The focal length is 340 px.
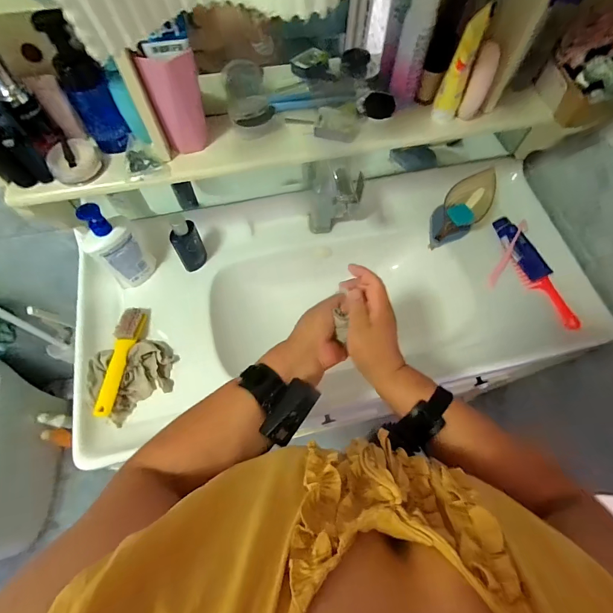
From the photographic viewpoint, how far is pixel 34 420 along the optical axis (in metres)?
1.209

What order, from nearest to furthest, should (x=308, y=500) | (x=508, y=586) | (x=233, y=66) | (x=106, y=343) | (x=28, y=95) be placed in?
(x=508, y=586) < (x=308, y=500) < (x=28, y=95) < (x=233, y=66) < (x=106, y=343)

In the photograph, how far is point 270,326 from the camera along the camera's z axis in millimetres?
817

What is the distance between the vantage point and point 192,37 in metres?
0.773

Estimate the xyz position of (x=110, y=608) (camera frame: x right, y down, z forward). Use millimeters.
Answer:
(-79, 122, 140)

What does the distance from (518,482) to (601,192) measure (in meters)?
0.655

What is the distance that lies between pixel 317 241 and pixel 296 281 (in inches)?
4.20

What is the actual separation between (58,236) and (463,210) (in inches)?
34.94

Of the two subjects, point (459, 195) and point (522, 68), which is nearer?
point (522, 68)

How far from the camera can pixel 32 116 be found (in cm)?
45.5

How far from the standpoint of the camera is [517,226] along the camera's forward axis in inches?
31.38

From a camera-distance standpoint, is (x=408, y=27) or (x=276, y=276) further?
(x=276, y=276)

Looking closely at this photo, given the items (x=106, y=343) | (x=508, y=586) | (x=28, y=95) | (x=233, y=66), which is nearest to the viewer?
(x=508, y=586)

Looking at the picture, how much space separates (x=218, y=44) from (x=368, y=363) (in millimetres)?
823

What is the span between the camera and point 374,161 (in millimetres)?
925

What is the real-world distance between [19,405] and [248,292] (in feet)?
3.155

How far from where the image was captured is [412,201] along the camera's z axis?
0.805 meters

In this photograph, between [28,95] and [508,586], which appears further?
[28,95]

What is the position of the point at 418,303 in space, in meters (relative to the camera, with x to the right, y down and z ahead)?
(0.267, -0.007, 0.810)

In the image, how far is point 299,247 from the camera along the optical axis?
2.662 feet

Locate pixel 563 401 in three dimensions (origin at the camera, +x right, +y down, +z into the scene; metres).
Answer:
(0.784, 0.289, 1.029)

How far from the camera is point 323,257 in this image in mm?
808

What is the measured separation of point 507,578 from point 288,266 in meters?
0.695
